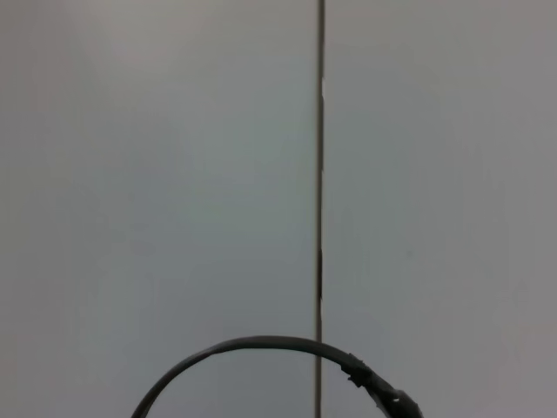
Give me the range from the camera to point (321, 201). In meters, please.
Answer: Around 0.476 meters.
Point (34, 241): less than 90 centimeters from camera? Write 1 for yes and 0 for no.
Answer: 1
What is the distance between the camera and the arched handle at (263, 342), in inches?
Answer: Roughly 18.6 inches from the viewpoint.
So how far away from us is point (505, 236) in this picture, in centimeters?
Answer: The depth is 45.8 centimeters.
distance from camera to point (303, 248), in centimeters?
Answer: Looks like 47.5 centimeters.
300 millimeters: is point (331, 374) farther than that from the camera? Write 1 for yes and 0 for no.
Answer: 1
